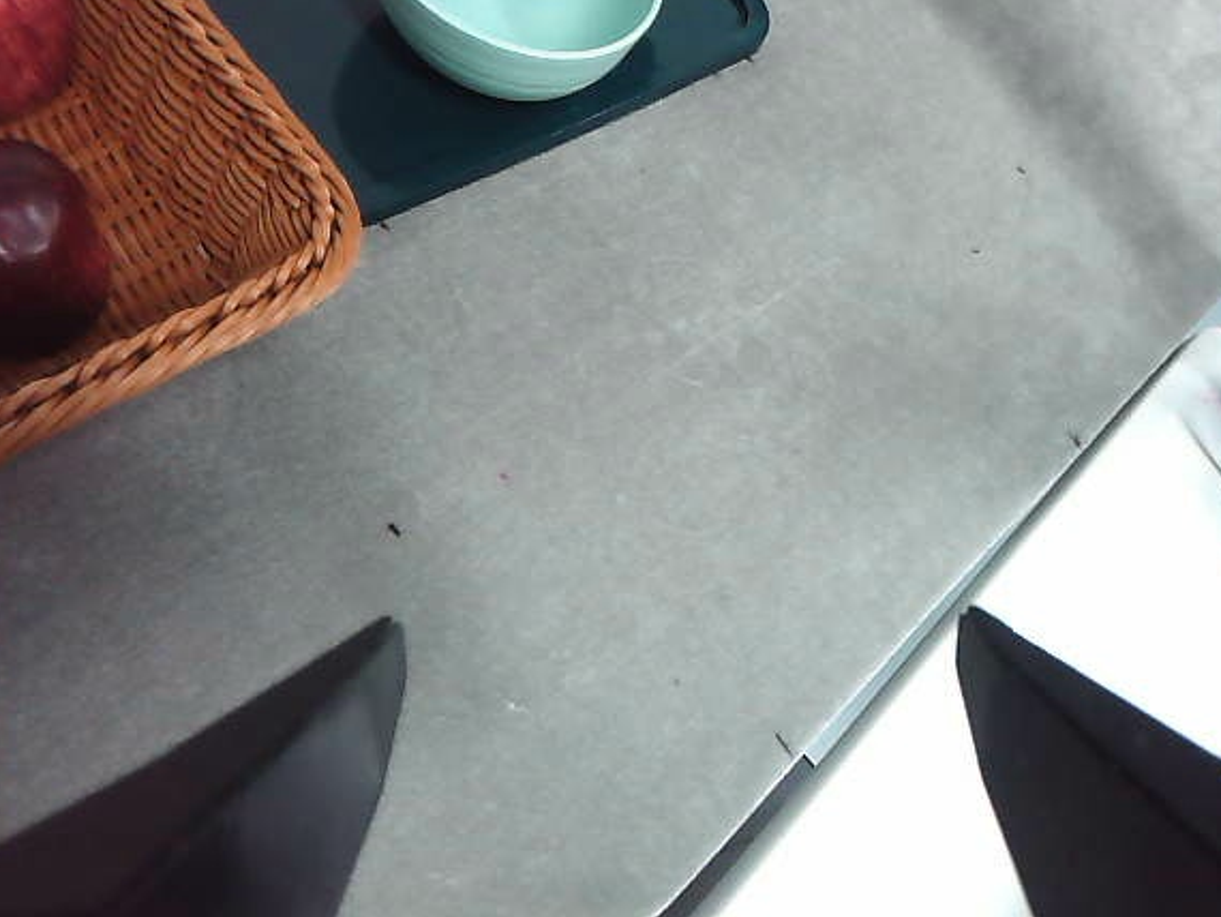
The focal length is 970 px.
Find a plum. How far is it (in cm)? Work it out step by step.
Pixel: (31, 245)
Opposite edges: (47, 153), (47, 354)
Size in pixels = 354 - 153 = 201 px
Physical size: about 6.0 cm
Depth = focal length * physical size / size in pixels = 970 * 6.0 / 201 = 29.0 cm
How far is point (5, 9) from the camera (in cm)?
28.4
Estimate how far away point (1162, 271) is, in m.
0.55
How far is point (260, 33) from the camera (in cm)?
39.3
